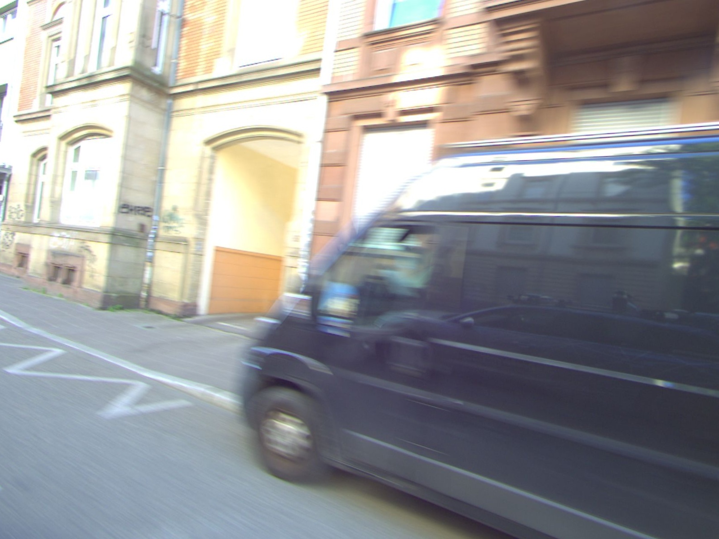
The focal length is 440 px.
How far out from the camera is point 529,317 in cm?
229

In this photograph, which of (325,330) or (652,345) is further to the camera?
(325,330)

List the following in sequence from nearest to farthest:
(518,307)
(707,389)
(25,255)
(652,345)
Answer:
(707,389) → (652,345) → (518,307) → (25,255)

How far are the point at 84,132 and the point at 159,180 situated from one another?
2.48 m

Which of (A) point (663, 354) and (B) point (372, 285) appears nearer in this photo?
(A) point (663, 354)

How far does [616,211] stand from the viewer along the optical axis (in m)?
2.12

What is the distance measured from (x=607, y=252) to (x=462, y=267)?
748 millimetres

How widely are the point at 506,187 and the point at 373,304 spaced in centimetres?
127

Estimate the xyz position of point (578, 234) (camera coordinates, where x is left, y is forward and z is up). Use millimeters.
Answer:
(-1105, 2207, 168)

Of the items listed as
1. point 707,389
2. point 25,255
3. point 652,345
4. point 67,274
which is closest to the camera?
point 707,389

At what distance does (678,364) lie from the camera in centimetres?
193

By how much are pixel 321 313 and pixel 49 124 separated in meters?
15.3

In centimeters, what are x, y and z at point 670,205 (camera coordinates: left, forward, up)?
(-142, 199, 28)

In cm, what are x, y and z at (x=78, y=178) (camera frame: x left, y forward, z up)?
(715, 1158, 223)

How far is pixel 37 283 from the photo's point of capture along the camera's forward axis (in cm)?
1145

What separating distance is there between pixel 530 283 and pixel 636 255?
0.50 meters

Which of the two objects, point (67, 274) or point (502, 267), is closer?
point (502, 267)

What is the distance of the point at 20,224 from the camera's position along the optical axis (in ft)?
48.6

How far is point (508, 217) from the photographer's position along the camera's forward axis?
2.43 m

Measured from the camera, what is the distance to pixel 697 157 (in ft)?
6.44

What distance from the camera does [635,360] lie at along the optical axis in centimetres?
203

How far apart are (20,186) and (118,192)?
784 centimetres

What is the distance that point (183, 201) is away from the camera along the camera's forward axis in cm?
1035
